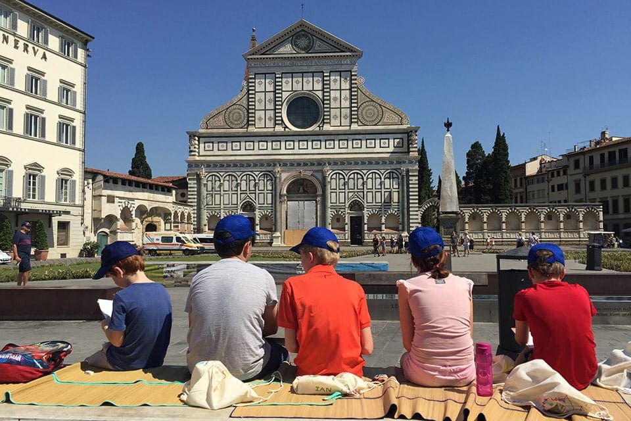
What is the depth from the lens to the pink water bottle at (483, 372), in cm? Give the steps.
Opposite edges: (483, 342), (485, 396)
Actual size across the view ≈ 38.5 cm
Size in pixels = √((485 − 483)² + (396 − 342)²) = 54 px
Focal length ≈ 480 px
Depth = focal length × actual size / size in pixels = 480 × 38.5 / 54 = 342.2 cm
